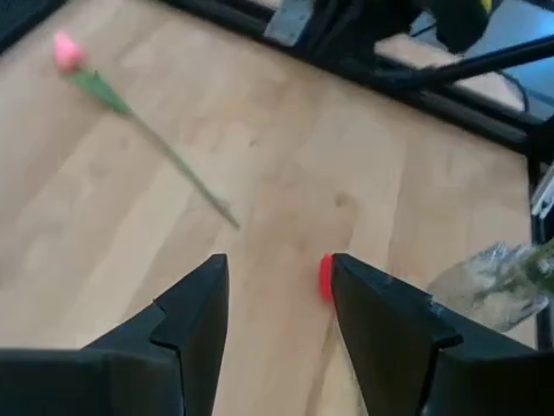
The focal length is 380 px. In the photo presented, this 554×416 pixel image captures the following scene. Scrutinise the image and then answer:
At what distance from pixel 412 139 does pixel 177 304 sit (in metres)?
0.55

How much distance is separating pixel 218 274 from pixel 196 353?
0.97 inches

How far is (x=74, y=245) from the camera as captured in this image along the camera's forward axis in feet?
1.17

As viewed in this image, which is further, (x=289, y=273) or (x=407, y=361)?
(x=289, y=273)

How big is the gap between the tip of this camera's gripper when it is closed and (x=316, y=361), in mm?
285

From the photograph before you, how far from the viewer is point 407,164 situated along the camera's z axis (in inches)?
20.83

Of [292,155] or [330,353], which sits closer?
[330,353]

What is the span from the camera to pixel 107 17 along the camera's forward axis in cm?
52.9

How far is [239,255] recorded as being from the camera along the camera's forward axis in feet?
1.30

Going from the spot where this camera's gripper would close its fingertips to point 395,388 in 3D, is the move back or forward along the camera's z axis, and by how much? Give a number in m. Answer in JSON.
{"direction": "back", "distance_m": 0.037}

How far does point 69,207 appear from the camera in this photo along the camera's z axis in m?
0.37

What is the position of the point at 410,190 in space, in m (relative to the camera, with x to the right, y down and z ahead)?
(0.174, -0.023, 0.506)

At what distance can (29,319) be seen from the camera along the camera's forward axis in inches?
12.32

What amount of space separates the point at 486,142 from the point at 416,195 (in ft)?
0.61

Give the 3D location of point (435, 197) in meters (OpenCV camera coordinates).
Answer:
(0.208, -0.014, 0.512)

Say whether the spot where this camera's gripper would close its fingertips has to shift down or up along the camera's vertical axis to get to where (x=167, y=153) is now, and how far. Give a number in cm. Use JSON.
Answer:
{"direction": "up", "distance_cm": 8.6}

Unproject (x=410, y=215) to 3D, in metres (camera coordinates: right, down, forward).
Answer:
(0.166, 0.010, 0.484)

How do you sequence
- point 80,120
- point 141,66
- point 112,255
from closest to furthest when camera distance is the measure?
point 112,255 → point 80,120 → point 141,66

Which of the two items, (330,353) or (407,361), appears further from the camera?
(330,353)

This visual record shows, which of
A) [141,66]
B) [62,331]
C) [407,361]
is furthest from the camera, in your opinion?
[141,66]

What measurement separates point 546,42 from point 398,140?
19.8 cm

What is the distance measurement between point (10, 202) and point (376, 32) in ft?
1.25

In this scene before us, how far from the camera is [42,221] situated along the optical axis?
1.177 feet

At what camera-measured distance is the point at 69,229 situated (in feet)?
1.19

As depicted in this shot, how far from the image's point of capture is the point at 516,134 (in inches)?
23.64

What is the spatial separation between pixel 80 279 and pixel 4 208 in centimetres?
11.2

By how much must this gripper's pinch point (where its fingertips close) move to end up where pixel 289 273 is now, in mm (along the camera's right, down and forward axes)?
(11, 49, 291)
